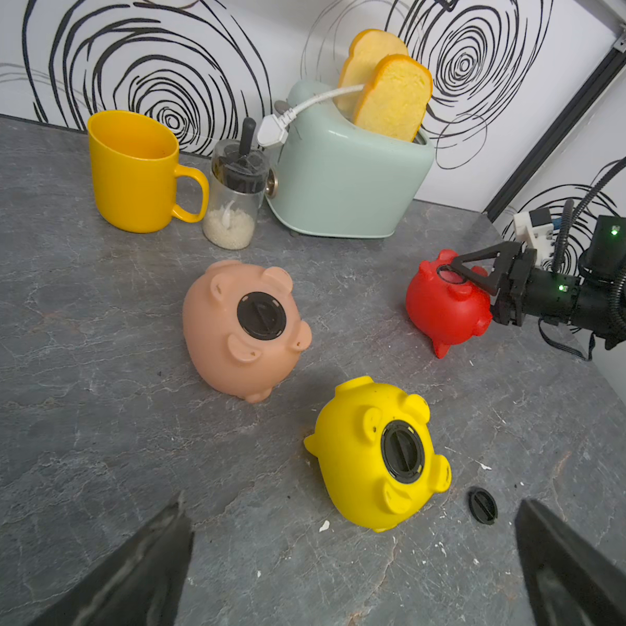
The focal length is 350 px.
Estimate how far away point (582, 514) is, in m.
0.45
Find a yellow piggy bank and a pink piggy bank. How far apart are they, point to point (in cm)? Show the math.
Yellow piggy bank: pixel (384, 470), depth ≈ 26.8 cm
Pink piggy bank: pixel (248, 335), depth ≈ 28.8 cm
Offset in the image plane ≈ 14.5 cm
Depth offset = 28.8 - 26.8 = 2.0 cm
Distance = √(offset in the image plane² + depth offset²) = √(14.5² + 2.0²) = 14.6 cm
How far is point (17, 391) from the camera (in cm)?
27.9
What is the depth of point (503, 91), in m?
0.69
